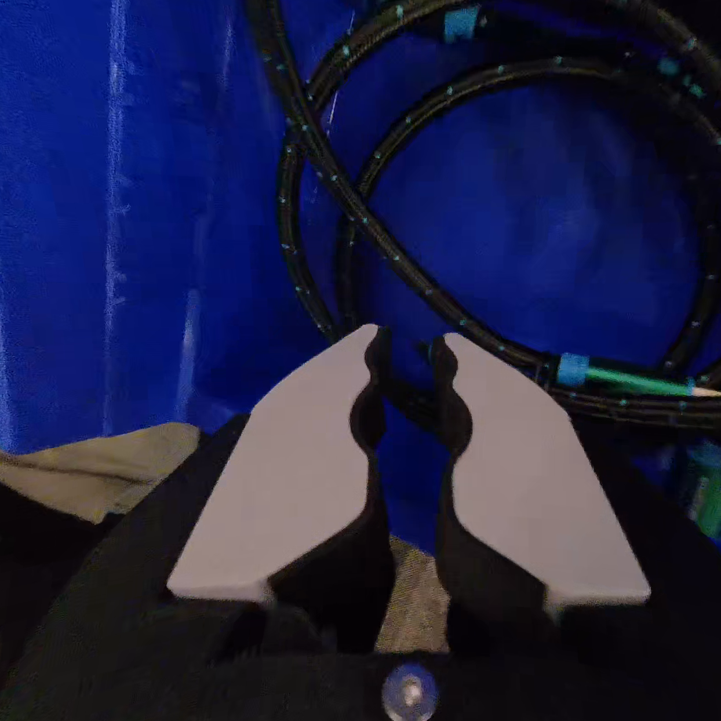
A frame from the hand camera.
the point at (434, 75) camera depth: 147 millimetres.
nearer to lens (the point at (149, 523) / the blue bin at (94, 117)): The point at (149, 523).
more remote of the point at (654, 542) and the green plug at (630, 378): The green plug at (630, 378).
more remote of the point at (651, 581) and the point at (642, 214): The point at (642, 214).
